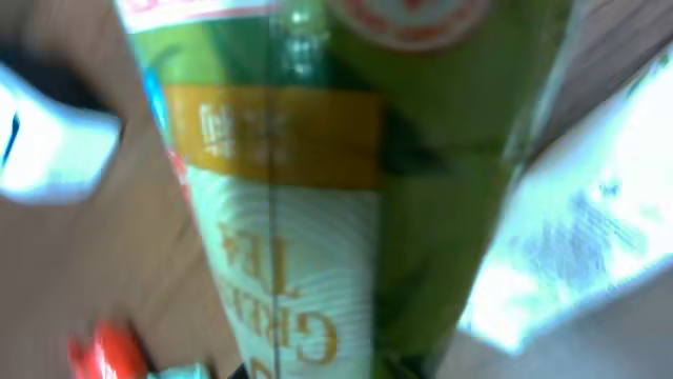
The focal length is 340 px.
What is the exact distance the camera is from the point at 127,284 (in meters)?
0.328

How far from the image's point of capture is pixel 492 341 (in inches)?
8.47

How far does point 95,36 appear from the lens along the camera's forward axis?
0.946 feet

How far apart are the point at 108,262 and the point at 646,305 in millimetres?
418

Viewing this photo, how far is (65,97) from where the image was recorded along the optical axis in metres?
0.271

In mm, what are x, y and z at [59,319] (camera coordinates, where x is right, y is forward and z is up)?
(-307, 379, -147)

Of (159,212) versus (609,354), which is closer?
(609,354)

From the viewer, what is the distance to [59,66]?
303mm

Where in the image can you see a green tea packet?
(347, 190)

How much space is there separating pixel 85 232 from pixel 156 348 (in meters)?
0.135

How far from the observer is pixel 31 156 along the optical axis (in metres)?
0.266

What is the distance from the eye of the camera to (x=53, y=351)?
1.292 feet

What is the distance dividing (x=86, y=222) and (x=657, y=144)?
429 millimetres

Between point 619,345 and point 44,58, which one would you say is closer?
point 619,345

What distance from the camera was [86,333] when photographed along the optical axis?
1.201ft

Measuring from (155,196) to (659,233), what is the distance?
33.5cm

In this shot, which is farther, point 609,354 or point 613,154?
point 609,354

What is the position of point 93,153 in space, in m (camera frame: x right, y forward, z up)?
(-0.215, 0.302, 0.031)
